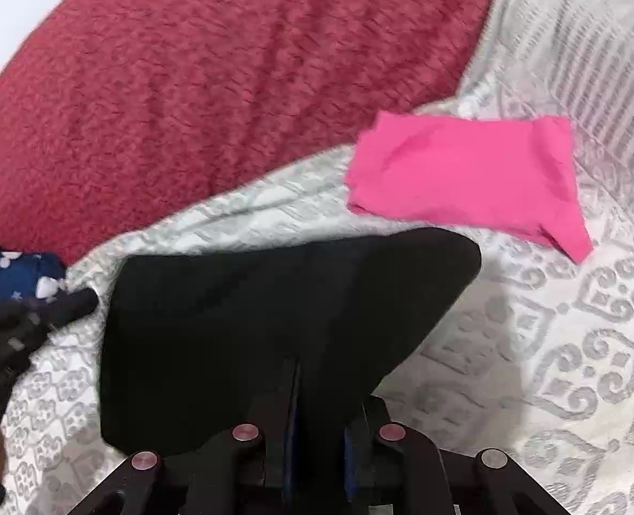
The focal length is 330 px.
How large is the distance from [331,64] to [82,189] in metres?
0.472

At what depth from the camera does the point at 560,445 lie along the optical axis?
5.92 inches

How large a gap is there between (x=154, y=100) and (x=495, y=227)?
1.524 ft

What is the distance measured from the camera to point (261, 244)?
0.401 metres

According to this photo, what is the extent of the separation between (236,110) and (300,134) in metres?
0.097

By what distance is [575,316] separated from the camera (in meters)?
0.204

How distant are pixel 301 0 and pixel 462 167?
0.286 m

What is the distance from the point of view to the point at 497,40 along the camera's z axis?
322mm

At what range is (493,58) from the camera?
0.339 metres

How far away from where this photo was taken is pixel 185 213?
1.640 ft

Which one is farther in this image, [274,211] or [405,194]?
[274,211]

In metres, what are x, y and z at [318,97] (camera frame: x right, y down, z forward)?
(0.001, -0.216, 0.416)

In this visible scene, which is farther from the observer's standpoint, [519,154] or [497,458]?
[519,154]

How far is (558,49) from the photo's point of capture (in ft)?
0.836

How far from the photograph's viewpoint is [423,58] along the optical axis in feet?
1.229

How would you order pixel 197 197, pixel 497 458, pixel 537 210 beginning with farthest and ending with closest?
1. pixel 197 197
2. pixel 537 210
3. pixel 497 458

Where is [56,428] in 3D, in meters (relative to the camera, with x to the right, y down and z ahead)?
(-0.366, 0.230, 0.313)

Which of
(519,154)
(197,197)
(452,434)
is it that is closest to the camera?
(452,434)

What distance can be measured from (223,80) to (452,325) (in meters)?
0.403

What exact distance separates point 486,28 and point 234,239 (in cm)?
45.1

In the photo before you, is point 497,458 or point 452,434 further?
point 452,434

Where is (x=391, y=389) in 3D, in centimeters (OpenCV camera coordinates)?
(5.5, 9.7, 22.9)

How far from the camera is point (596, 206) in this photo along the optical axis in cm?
25.6
